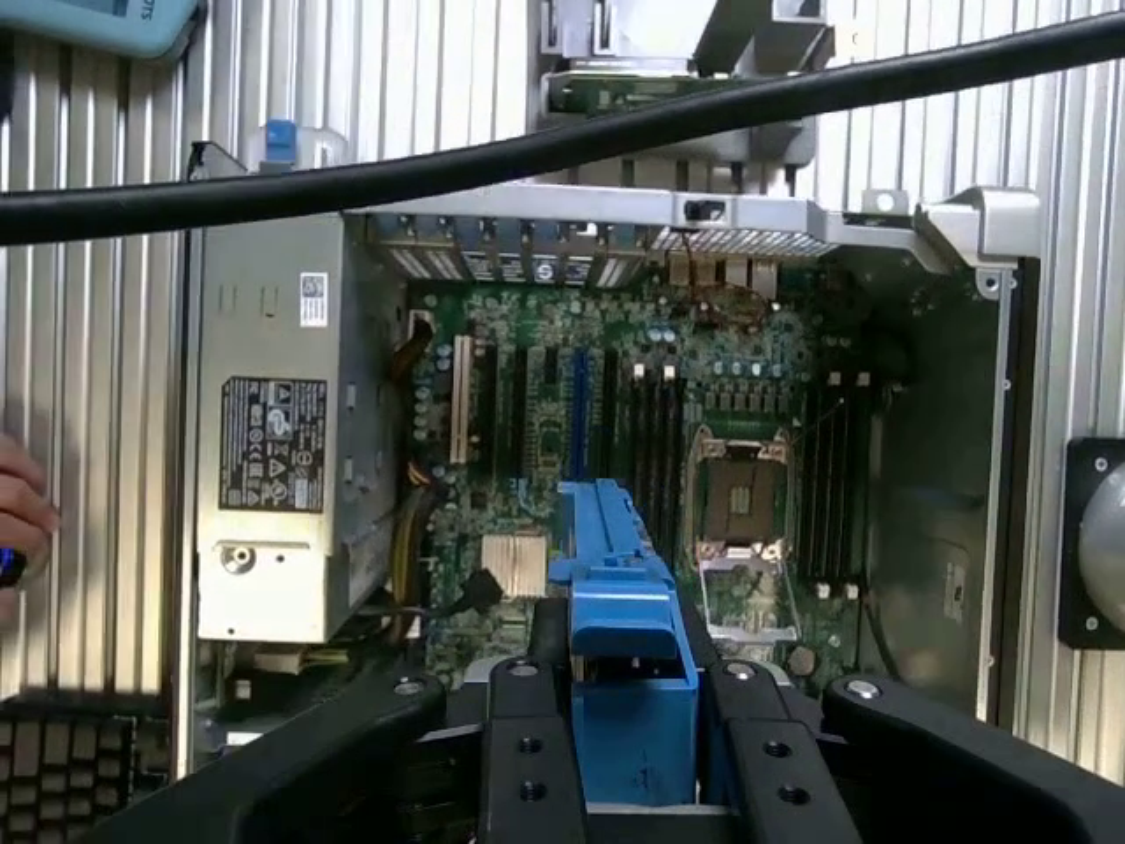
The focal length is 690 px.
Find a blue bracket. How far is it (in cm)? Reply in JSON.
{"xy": [635, 716], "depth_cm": 11.1}
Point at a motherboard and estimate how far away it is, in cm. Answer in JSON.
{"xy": [716, 396], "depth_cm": 48.7}
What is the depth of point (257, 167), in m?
0.352
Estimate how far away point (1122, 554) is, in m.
0.489
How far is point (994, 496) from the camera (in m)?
0.343
